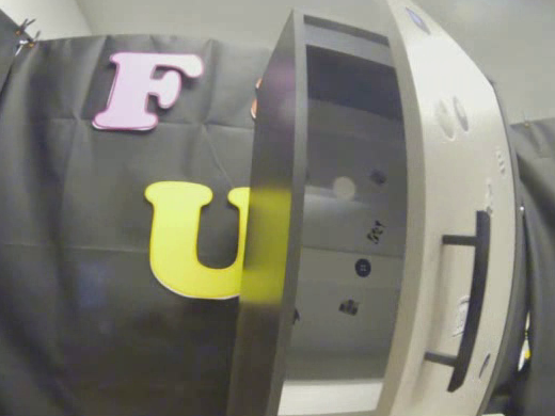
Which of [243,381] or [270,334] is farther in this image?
[243,381]

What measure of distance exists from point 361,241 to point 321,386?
1.180ft

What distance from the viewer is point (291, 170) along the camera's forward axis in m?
0.40

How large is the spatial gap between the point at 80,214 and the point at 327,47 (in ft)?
2.25

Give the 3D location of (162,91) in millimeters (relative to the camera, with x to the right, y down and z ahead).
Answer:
(-309, -400, 900)

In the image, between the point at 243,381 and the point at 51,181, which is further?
the point at 51,181

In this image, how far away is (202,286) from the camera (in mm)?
765

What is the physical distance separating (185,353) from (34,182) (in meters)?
0.64

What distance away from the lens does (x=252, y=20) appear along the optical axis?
1.87m

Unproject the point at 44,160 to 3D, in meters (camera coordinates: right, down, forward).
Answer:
(-0.598, -0.177, 0.745)

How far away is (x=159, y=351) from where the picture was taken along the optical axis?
713mm

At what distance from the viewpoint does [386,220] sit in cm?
74.3

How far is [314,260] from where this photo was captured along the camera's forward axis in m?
0.68

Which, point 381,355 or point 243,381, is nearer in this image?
point 243,381

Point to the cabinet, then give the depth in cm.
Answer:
(271, 314), 39.7 cm

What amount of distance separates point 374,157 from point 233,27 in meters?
1.67

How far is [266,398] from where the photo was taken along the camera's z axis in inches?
13.73

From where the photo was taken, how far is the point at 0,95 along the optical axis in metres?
0.74
